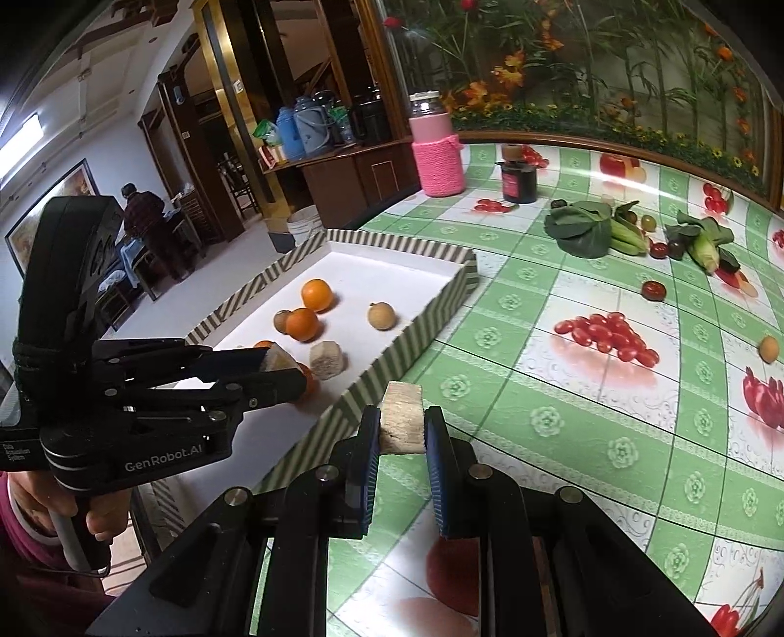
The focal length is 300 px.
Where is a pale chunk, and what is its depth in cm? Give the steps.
Pixel: (402, 417)
Edge pixels: (380, 418), (423, 417)
Size in the image = √((423 − 380)² + (418 − 417)²) = 43 px
True size ≈ 1.6 cm
Depth = focal length × true size / size in the image = 300 × 1.6 / 43 = 11.2 cm
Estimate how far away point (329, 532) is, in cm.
6.1
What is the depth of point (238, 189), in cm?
358.7
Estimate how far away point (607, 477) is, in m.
0.134
